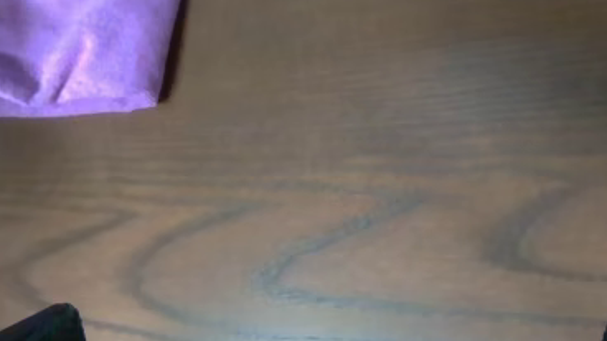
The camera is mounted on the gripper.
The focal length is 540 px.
farther target (the spot at pixel (396, 74), the spot at pixel (40, 266)): the spot at pixel (40, 266)
viewer distance to the spot at pixel (538, 308): 10.8 inches
the spot at pixel (462, 198) camera range: 11.8 inches
line length the spot at pixel (112, 285) to the spot at pixel (396, 74): 9.1 inches
